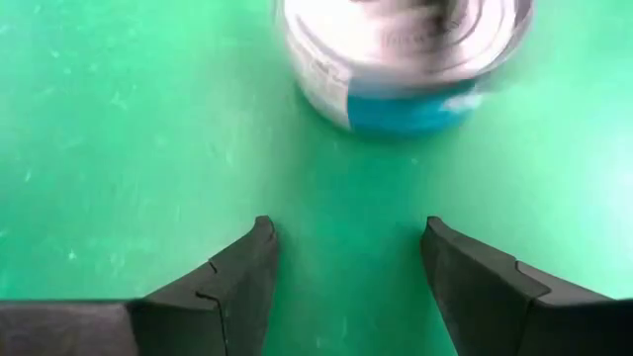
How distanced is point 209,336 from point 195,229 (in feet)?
0.186

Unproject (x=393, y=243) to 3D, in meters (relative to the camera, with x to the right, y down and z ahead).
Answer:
(0.024, 0.021, 0.105)

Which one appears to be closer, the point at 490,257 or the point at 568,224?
the point at 490,257

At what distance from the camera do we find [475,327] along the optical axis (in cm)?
7.4

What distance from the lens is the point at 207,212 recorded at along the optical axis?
108 mm

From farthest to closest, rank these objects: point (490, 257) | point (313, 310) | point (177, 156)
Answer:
point (177, 156)
point (313, 310)
point (490, 257)

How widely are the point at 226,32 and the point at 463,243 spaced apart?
0.423 ft

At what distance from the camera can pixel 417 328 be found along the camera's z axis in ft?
0.317

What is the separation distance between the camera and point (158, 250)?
0.337 feet

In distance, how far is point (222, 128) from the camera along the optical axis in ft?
0.404

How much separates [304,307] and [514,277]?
0.059m

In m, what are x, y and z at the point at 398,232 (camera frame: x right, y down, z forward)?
(0.026, 0.017, 0.107)

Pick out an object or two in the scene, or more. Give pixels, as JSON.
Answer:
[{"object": "blurred blue-labelled tin", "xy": [406, 63]}]

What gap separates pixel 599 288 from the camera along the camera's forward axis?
3.97 inches

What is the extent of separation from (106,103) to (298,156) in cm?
8.4

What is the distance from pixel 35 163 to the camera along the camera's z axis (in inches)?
4.65

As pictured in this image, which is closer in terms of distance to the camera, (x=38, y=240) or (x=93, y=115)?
(x=38, y=240)

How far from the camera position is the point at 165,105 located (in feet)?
0.424
